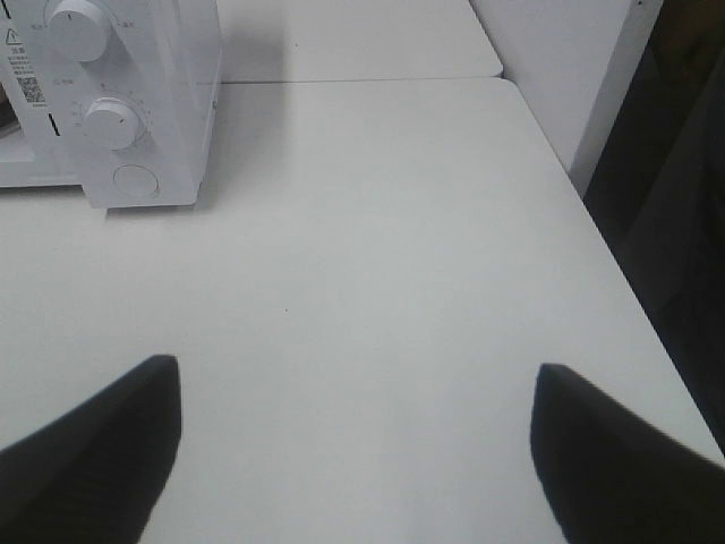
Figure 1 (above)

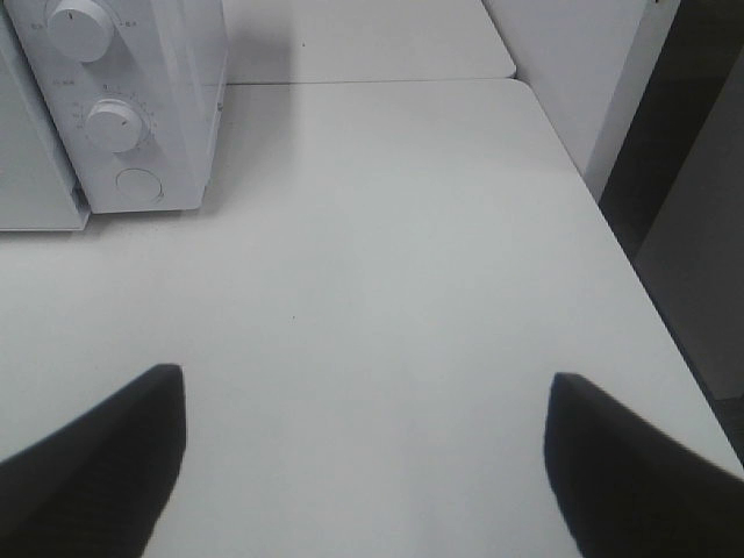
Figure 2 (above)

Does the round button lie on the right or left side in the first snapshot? left
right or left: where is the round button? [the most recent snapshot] left
